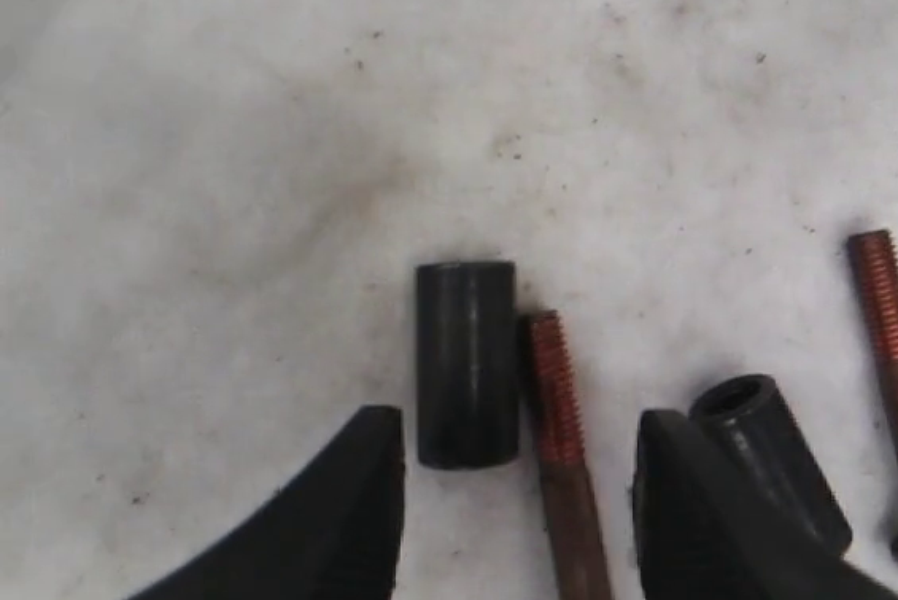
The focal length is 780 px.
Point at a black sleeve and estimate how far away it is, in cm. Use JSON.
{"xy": [464, 363], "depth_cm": 12.9}
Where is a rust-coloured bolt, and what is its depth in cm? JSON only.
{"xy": [560, 467], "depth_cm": 13.9}
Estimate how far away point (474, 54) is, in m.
0.148
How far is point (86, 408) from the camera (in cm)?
12.6
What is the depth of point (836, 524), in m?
0.147
